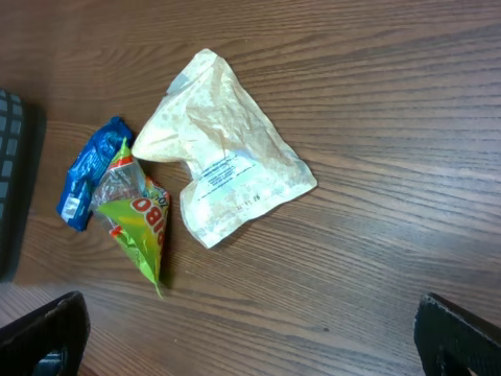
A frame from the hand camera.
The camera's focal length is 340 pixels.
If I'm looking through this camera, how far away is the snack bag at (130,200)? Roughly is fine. Roughly 39 centimetres
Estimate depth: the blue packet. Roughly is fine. Roughly 45 centimetres
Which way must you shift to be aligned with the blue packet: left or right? Left
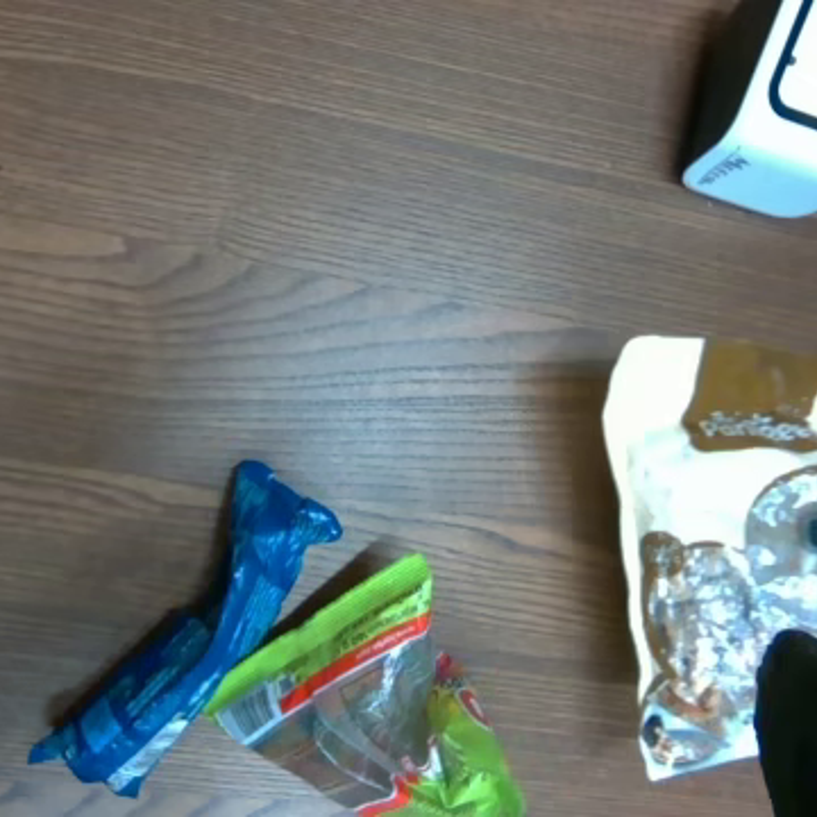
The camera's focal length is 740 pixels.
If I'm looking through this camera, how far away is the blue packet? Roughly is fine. Roughly 34 centimetres
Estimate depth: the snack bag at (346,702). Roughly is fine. Roughly 35 centimetres
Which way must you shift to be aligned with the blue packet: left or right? Left
